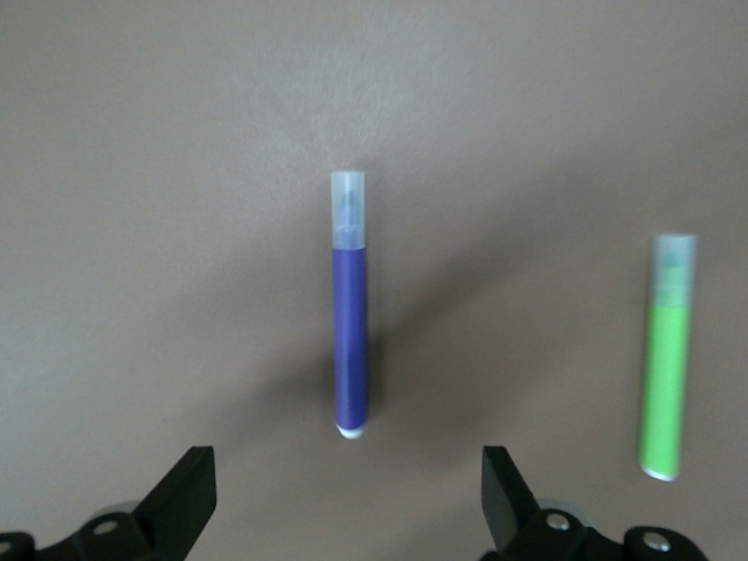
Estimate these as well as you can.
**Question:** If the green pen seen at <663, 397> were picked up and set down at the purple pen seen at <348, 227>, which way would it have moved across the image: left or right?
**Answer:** left

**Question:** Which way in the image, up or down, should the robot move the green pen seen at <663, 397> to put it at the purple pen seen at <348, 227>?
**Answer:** up

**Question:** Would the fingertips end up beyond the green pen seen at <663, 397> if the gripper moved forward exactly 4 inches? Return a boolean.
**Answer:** true

